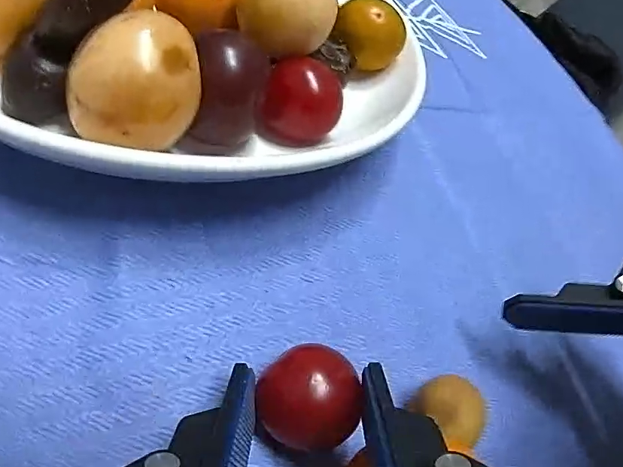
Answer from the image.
If the picture were mirrored top-to-bottom, would the red tomato at <308, 398> then sit nearer the top edge than the orange at <371, 25>?
A. no
B. yes
B
If a depth map placed the orange at <371, 25> at the distance where the red tomato at <308, 398> really is, would the mapped distance for the orange at <371, 25> be too high or too low?
A. too high
B. too low
B
